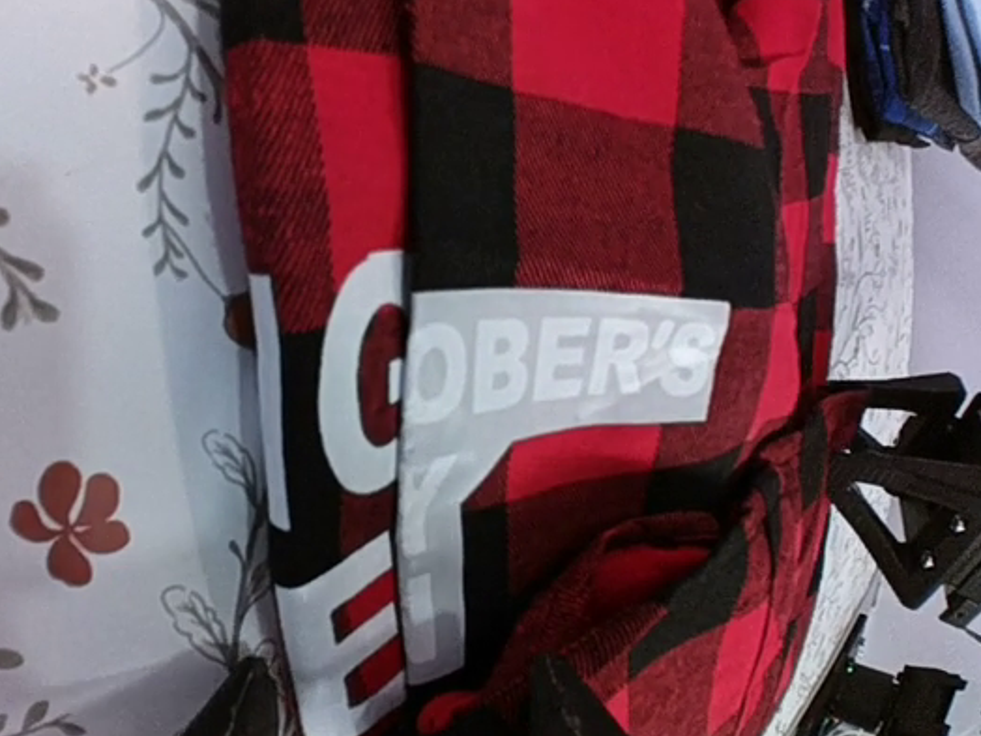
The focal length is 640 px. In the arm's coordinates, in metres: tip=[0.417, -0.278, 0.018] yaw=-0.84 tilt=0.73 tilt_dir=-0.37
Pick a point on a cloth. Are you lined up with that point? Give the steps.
Cloth: at (523, 122)
Where the gripper would land if lowered vertically: (377, 665)
Error right in the image: about 0.028 m
Error up in the image: about 0.090 m
Image right, in the arm's axes = (cos(yaw), sin(yaw)) = (cos(-0.84), sin(-0.84)) = (0.667, -0.745)
Image up, in the arm's axes = (-sin(yaw), cos(yaw)) = (0.745, 0.667)
Move = error right * image right + error up * image up = 0.028 * (0.667, -0.745) + 0.090 * (0.745, 0.667) = (0.086, 0.039) m
Goal = tip + move = (0.417, -0.278) + (0.086, 0.039) = (0.503, -0.239) m
Distance to move = sqrt(0.086^2 + 0.039^2) = 0.094 m
Lined up (within 0.02 m)? 0.094 >= 0.02, so no
